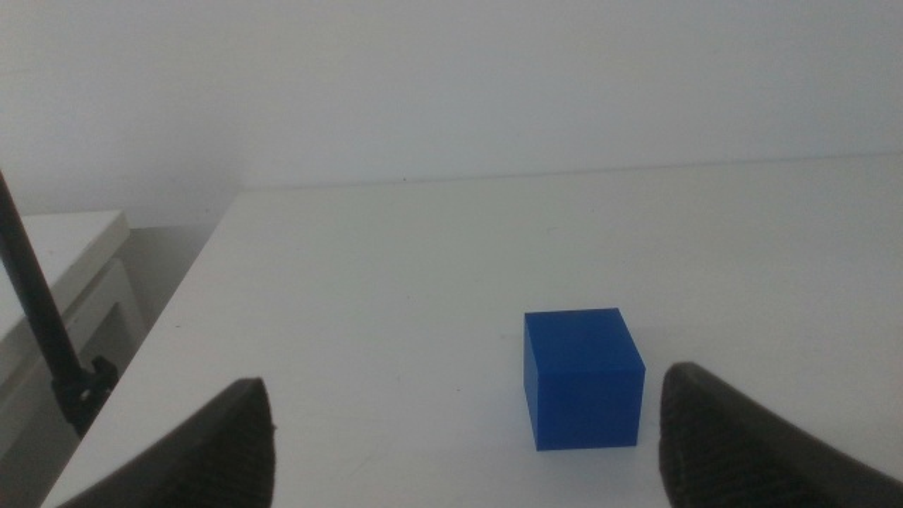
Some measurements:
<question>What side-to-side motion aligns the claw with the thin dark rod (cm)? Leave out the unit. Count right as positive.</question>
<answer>-26.4</answer>
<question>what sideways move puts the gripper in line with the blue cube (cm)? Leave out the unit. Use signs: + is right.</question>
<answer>+5.7</answer>
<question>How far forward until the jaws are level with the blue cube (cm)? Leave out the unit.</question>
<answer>15.4</answer>
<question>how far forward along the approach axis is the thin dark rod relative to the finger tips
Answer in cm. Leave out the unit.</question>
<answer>26.3</answer>
